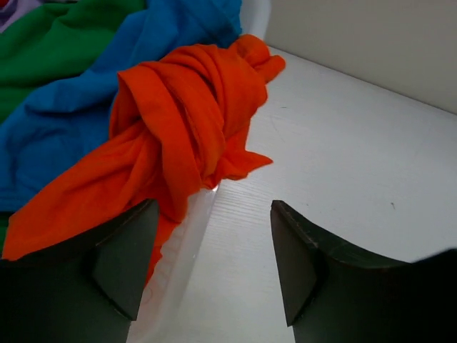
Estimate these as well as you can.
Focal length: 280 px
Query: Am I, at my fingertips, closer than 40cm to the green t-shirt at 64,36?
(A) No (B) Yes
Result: B
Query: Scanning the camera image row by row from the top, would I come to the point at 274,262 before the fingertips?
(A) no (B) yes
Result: A
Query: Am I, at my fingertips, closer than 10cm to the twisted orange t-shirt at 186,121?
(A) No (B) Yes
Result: B
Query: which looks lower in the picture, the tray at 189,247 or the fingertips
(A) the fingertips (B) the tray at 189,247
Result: B
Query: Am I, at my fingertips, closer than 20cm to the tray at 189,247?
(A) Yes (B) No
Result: A
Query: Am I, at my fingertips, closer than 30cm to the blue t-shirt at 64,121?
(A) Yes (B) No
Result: A
